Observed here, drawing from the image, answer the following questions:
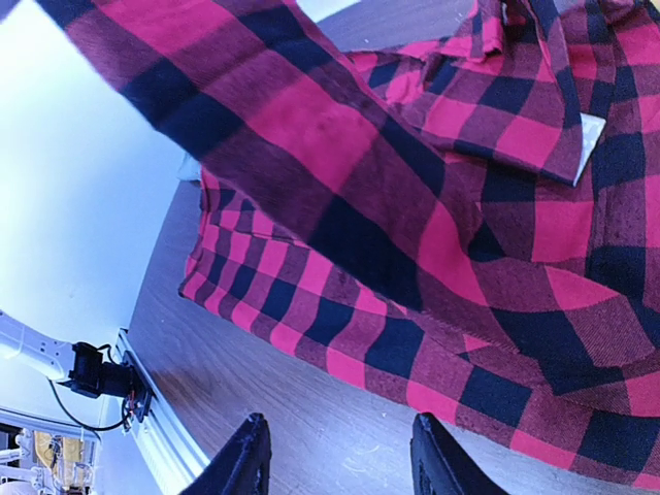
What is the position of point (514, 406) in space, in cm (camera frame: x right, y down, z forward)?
(9.6, 8.7, 15.8)

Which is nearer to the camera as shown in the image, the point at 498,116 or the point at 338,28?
the point at 498,116

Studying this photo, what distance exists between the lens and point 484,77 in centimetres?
24.8

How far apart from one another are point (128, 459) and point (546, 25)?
82.1cm

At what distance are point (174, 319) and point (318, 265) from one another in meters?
0.33

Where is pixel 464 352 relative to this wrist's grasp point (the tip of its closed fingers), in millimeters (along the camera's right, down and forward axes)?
(72, 7, 94)

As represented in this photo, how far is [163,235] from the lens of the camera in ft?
2.25

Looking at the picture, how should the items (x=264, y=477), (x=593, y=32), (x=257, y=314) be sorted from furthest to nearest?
(x=257, y=314) → (x=593, y=32) → (x=264, y=477)

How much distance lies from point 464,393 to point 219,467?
6.25 inches

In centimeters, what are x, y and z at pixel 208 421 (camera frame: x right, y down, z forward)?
(-15.0, 20.8, 35.9)

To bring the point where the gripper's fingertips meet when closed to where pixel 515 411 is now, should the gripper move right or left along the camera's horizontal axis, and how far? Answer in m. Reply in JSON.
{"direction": "right", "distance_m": 0.095}

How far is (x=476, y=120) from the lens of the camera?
0.766 ft

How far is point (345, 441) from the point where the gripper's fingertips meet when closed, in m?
0.17

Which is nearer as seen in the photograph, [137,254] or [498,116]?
[498,116]

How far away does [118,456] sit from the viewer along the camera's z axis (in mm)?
522

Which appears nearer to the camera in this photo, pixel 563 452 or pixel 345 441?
pixel 563 452

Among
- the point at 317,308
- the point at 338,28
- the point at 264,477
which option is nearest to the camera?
the point at 264,477

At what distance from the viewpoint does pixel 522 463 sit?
0.15 metres

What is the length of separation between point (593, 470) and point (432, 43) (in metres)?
0.37

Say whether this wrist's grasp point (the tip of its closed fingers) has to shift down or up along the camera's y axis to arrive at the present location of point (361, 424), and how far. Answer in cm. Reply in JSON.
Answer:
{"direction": "down", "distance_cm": 7.8}

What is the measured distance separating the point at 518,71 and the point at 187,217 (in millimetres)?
584

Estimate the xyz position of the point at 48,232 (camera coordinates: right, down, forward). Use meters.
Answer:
(-0.614, -0.026, 0.575)

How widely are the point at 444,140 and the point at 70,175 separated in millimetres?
747

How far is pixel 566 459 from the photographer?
0.419 ft

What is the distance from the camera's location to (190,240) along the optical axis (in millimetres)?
566

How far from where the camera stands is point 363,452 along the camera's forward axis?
0.735ft

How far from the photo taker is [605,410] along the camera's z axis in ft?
0.40
